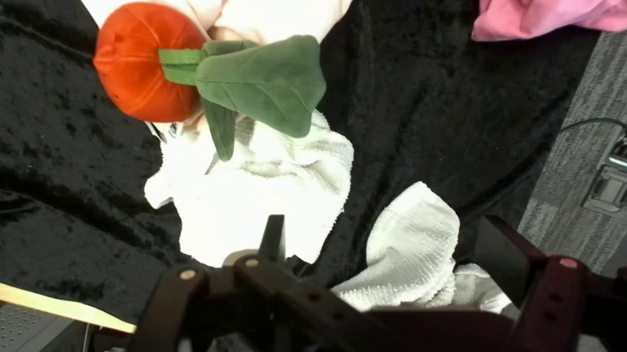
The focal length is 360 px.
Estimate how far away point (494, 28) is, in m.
0.27
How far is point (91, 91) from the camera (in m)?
0.35
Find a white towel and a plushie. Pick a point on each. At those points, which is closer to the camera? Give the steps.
White towel: at (410, 276), depth ~ 31.3 cm
Plushie: at (170, 74), depth ~ 23.5 cm
Depths: 23.5 < 31.3
Answer: plushie
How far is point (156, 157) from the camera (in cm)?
36.3
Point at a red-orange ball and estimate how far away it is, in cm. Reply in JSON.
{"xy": [147, 27], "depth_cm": 23.5}
